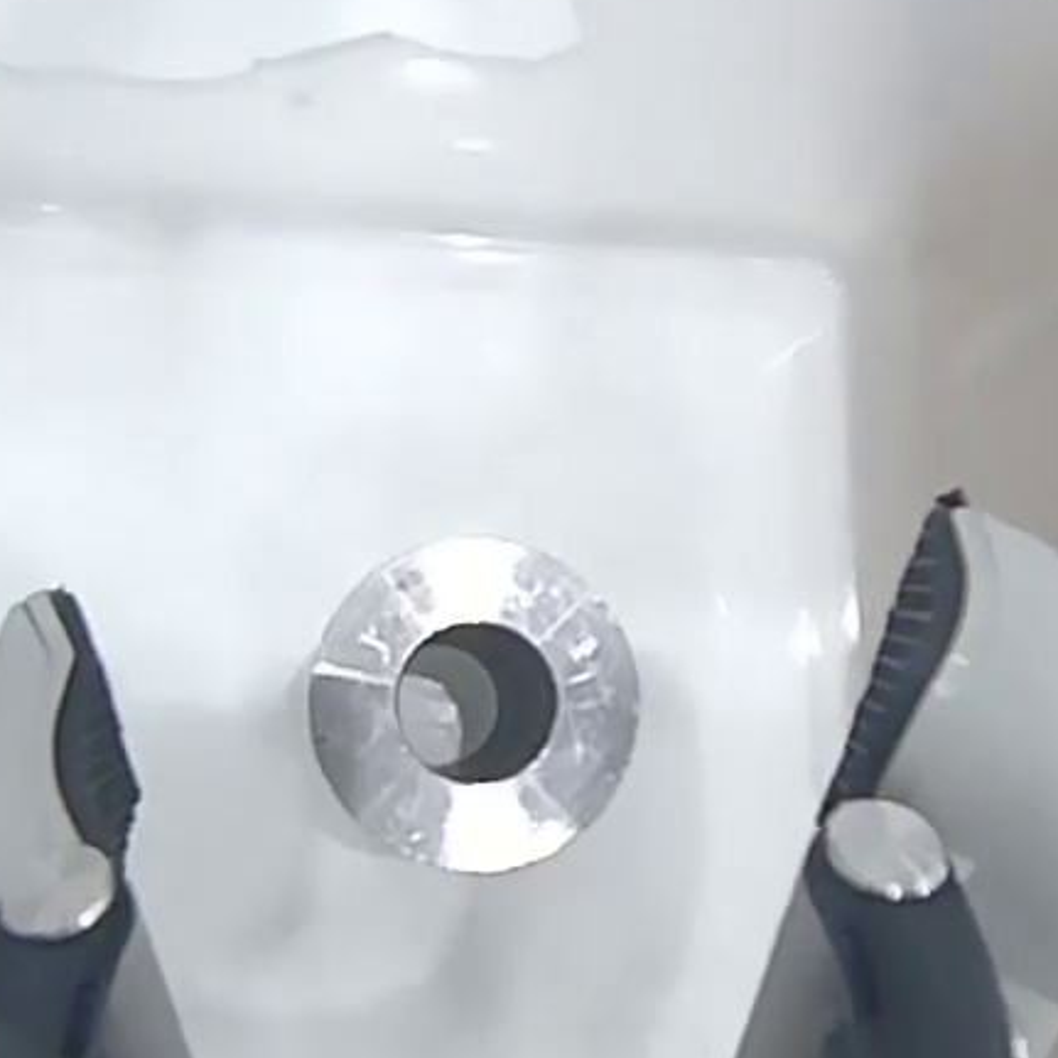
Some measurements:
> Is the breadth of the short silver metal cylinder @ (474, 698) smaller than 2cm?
no
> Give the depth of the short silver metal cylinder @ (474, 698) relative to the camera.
0.138m
